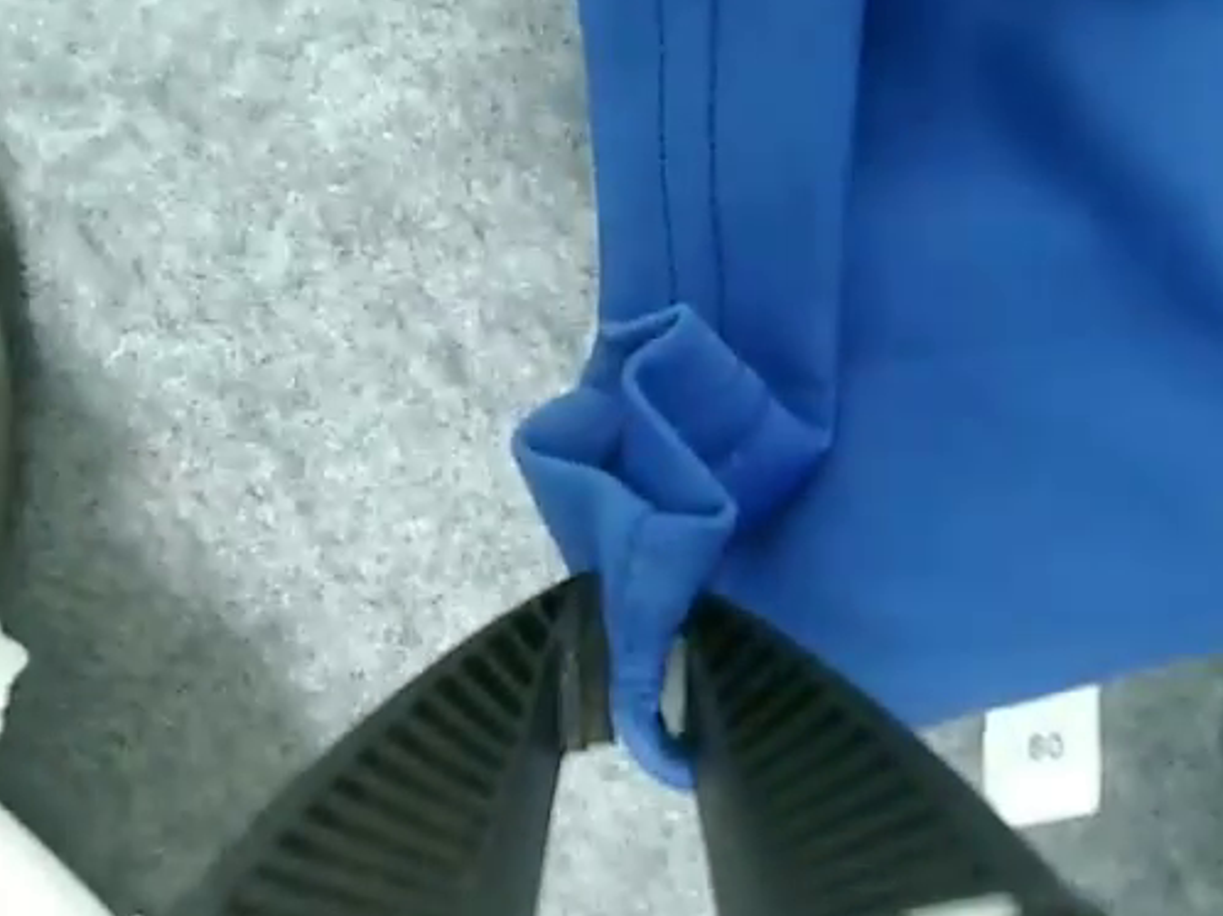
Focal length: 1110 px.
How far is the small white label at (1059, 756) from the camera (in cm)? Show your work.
Real span ≈ 2.1 cm
Opposite edges: (984, 760), (1102, 754)
Span in pixels = √((1102 - 984)² + (760 - 754)²) = 118 px
Distance = focal length × real span / span in pixels = 1110 × 2.1 / 118 = 19.8 cm
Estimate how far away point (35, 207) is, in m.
0.17
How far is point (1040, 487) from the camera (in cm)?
16.2
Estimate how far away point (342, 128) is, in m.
0.17
